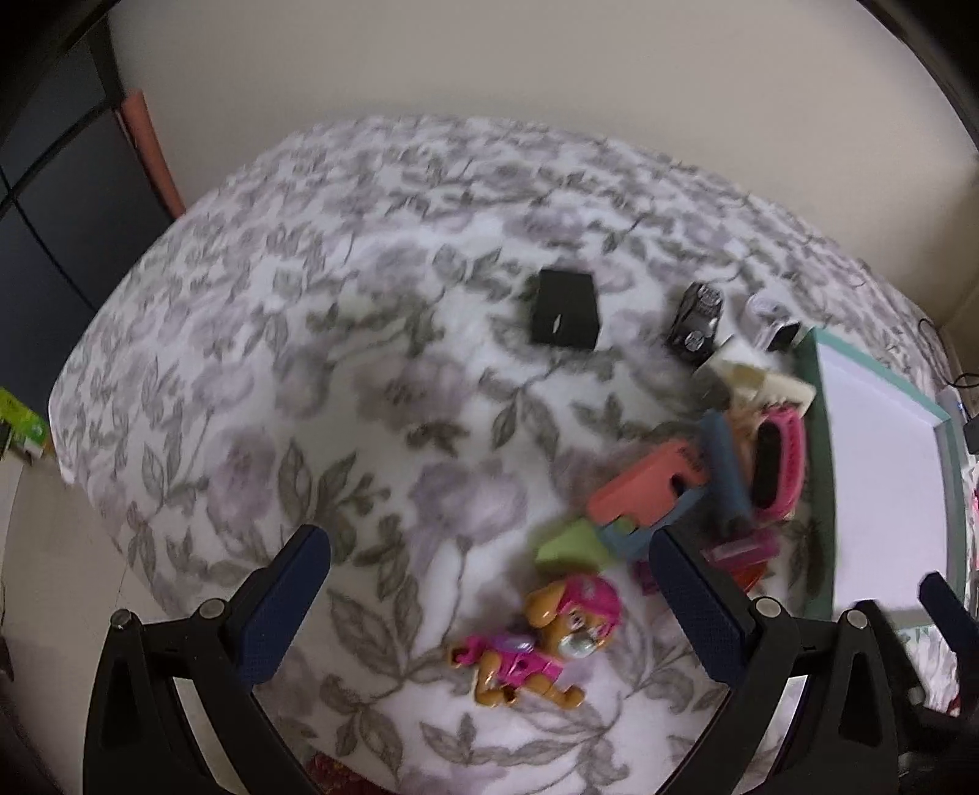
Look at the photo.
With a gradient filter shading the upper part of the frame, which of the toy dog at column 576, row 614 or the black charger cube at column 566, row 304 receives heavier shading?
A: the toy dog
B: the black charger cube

B

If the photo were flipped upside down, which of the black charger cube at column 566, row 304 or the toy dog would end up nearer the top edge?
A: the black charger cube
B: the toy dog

B

